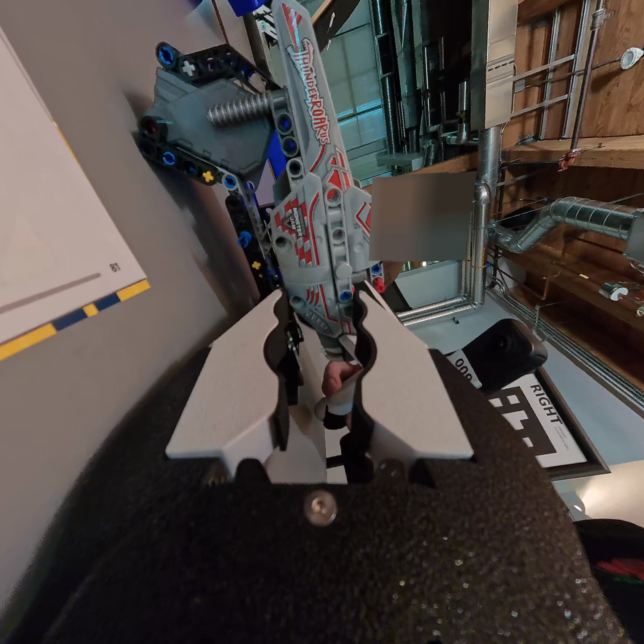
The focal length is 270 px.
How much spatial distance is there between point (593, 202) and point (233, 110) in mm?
3014

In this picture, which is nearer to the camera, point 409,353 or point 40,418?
point 40,418

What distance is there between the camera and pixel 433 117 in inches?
180.10

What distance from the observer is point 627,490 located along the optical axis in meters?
2.259

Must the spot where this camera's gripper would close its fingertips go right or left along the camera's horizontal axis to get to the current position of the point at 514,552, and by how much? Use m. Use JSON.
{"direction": "right", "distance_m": 0.032}

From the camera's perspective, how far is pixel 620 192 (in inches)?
98.69

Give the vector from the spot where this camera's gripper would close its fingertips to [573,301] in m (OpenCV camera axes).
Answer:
(3.050, -0.236, 3.129)

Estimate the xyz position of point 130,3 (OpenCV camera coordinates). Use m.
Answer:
(-0.096, -0.161, 0.136)

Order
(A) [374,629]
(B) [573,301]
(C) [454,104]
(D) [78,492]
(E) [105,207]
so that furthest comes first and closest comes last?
(C) [454,104]
(B) [573,301]
(E) [105,207]
(D) [78,492]
(A) [374,629]

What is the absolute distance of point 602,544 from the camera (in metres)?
0.316

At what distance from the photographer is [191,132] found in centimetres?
11.5

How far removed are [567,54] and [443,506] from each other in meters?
4.506

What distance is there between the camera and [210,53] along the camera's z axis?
0.352 ft

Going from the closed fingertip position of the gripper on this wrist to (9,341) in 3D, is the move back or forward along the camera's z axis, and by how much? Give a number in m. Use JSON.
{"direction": "back", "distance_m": 0.098}

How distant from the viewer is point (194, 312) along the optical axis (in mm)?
122

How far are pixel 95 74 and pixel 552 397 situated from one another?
2.825ft

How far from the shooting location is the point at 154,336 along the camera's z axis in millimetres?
94

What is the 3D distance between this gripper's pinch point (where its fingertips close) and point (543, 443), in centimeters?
71.4

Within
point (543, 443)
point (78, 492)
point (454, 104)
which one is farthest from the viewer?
point (454, 104)

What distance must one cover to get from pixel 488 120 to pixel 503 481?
153.51 inches

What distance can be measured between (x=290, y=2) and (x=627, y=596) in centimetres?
48.9

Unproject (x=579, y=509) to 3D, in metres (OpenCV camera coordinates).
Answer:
(2.086, 1.521, 2.189)

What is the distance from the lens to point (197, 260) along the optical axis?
0.135m

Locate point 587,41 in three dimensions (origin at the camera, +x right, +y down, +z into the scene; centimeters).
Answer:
(244.6, -258.5, 249.0)

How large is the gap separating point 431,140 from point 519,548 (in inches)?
215.80

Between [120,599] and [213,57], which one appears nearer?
[120,599]

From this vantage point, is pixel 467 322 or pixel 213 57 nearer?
pixel 213 57
